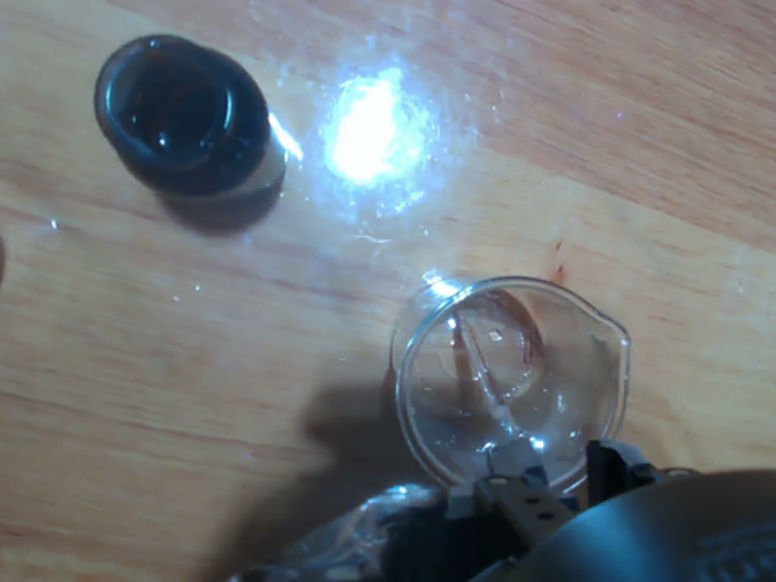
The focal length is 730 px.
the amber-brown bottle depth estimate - 23.5cm
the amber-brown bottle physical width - 5.3cm
